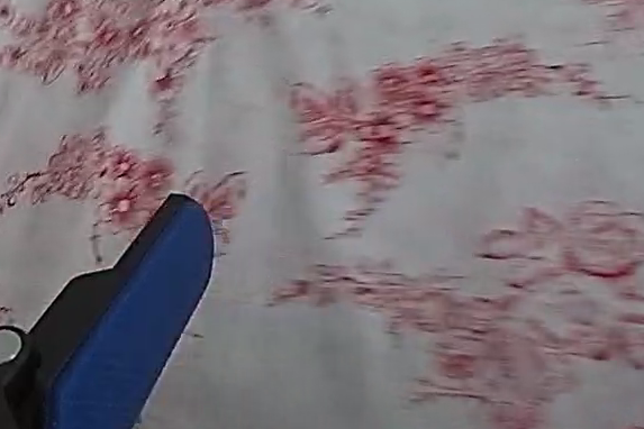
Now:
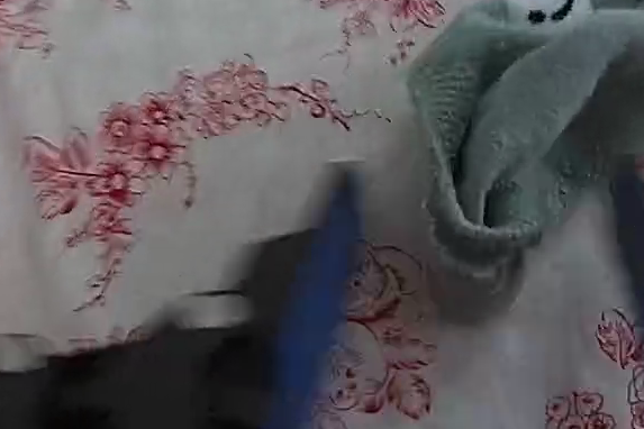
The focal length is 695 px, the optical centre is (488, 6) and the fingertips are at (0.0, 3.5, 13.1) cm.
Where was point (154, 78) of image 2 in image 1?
[428, 45]
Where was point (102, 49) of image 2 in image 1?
[379, 16]
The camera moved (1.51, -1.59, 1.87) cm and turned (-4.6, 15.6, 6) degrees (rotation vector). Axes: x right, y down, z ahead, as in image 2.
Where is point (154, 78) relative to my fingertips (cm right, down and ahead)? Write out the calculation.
In image 1: (428, 45)
Lens distortion: too large to triangulate
Depth by eye ≈ 14.2 cm
Right of the camera ≈ -7.5 cm
Down from the camera ≈ 1.6 cm
Offset = (right, down, depth) - fingertips = (-7.5, 1.6, 14.2) - (0.0, 3.5, 13.1) = (-7.5, -1.9, 1.1) cm
Is that point where the fingertips would close? no
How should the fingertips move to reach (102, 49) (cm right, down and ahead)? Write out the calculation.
In image 1: (379, 16)
Lens distortion: too large to triangulate
Depth by eye ≈ 14.3 cm
Right of the camera ≈ -8.9 cm
Down from the camera ≈ 1.0 cm
Offset = (right, down, depth) - fingertips = (-8.9, 1.0, 14.3) - (0.0, 3.5, 13.1) = (-8.9, -2.5, 1.2) cm
Is that point where the fingertips would close? no
